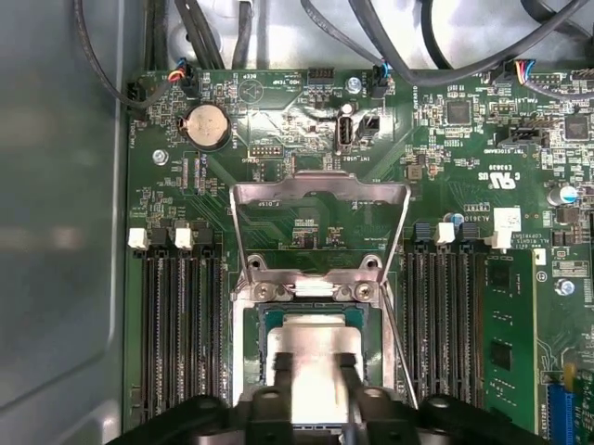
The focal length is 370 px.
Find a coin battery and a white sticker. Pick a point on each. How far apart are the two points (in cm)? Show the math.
Coin battery: pixel (206, 125), depth ≈ 17.4 cm
White sticker: pixel (508, 220), depth ≈ 17.7 cm
Gap in the image plane ≈ 15.2 cm
Depth gap = 17.7 - 17.4 = 0.3 cm
Distance = sqrt(gap in the image plane^2 + depth gap^2) = sqrt(15.2^2 + 0.3^2) = 15.2 cm
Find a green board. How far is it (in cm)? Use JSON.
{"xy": [445, 167], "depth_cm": 17.9}
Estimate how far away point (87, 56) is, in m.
0.145
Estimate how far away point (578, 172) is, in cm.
17.8
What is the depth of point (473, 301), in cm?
17.0
